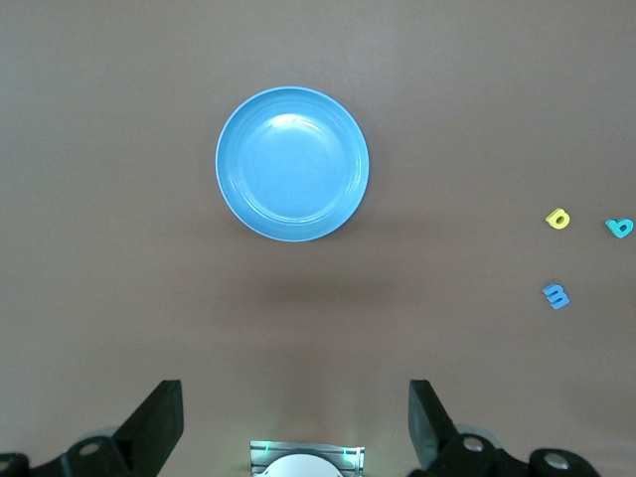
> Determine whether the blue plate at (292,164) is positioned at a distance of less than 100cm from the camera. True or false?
true
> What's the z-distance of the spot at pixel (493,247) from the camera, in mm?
approximately 541mm
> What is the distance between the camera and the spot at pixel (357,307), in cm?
approximately 57.1cm
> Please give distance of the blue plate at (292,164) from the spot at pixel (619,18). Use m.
approximately 0.430m
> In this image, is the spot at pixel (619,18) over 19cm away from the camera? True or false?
true
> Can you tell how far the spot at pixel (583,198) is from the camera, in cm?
approximately 51.9cm
